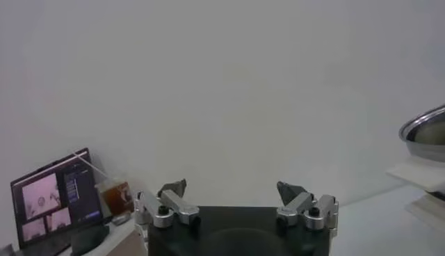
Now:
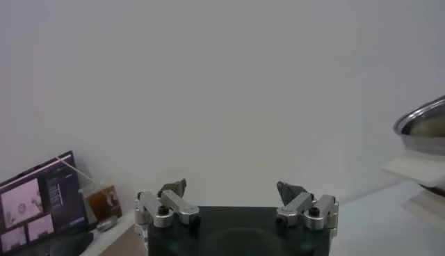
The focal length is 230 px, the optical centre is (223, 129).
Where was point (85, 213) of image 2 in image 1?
[100, 207]
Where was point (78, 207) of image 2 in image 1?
[93, 201]
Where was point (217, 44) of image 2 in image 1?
[228, 47]
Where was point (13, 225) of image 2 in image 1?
[33, 217]
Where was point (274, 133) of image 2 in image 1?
[282, 135]
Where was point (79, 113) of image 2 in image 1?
[95, 112]
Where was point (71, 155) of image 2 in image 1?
[87, 152]
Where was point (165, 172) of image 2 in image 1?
[176, 170]
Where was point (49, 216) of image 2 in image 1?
[66, 209]
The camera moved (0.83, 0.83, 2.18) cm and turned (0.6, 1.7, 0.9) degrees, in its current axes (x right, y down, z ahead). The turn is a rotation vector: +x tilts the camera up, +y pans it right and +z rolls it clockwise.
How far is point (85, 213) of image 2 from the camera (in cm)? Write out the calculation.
Same point in image 1: (100, 207)
Lens distortion: small
With the camera's turn undone = (100, 207) rotated by (-0.6, -1.7, -0.9) degrees = (92, 213)
Disparity in x = 92 - 85 = 7 px, too small to triangulate
Depth by eye ~ 70.5 cm
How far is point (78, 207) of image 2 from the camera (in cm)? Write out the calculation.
Same point in image 1: (93, 201)
Lens distortion: small
With the camera's turn undone = (93, 201) rotated by (-0.6, -1.7, -0.9) degrees = (85, 207)
Disparity in x = 85 - 78 = 7 px, too small to triangulate
Depth by eye ~ 70.9 cm
